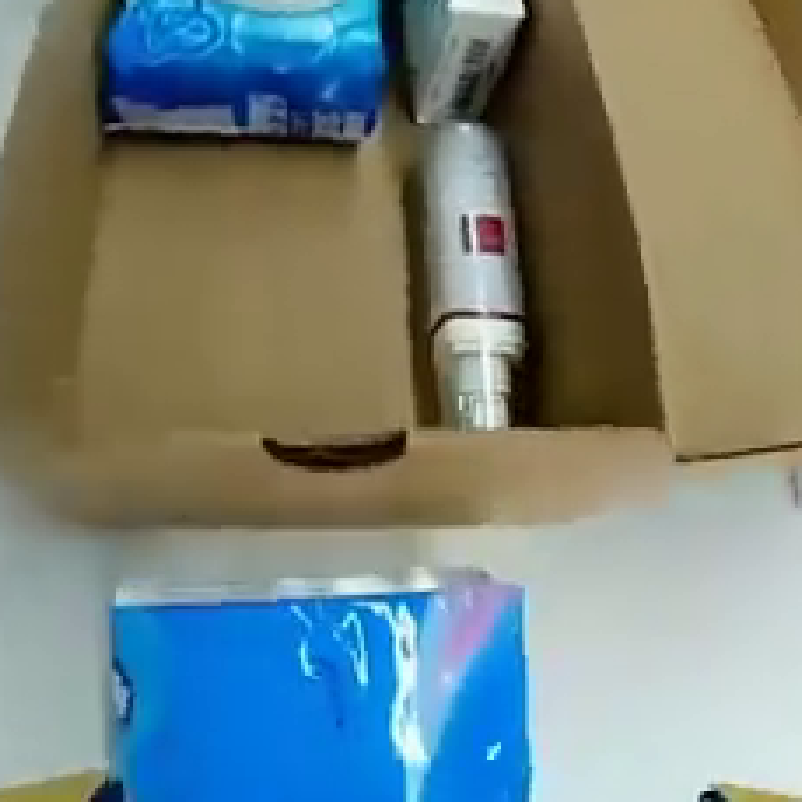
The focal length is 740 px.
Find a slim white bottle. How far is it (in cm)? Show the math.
Position in the image: (478, 309)
Edge pixels: (429, 278), (520, 274)
Apparent size = √((520 − 429)² + (278 − 274)²) = 91 px
Actual size ≈ 2.9 cm
Depth = focal length × actual size ÷ apparent size = 740 × 2.9 ÷ 91 = 23.6 cm
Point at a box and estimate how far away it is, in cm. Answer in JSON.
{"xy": [197, 355], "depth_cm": 23.1}
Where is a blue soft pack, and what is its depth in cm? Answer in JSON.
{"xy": [243, 33], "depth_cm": 21.1}
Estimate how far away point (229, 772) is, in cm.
14.4
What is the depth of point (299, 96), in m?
0.23
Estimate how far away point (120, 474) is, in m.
0.15
